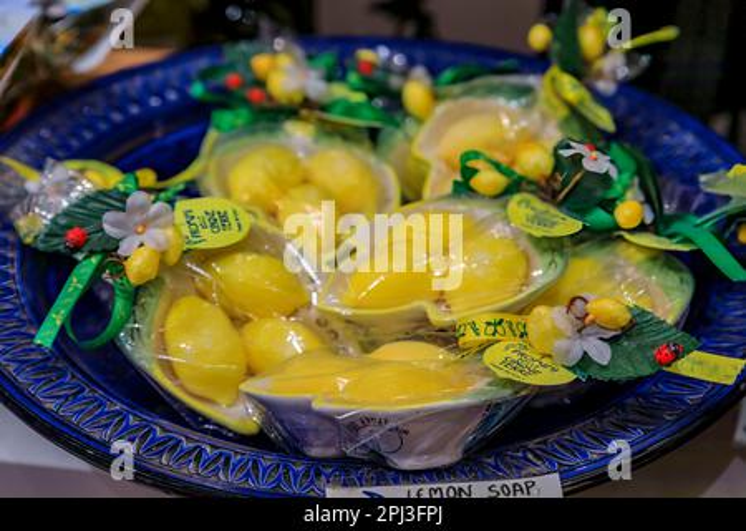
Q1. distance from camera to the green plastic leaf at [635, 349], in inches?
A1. 22.3 in.

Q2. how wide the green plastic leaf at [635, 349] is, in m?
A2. 0.029 m.

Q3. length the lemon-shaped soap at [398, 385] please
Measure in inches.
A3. 2.1 in.

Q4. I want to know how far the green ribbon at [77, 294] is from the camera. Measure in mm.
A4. 618 mm.

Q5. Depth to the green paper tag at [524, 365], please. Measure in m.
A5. 0.563 m.

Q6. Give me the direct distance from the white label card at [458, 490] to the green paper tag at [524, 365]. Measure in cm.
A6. 5.9 cm.

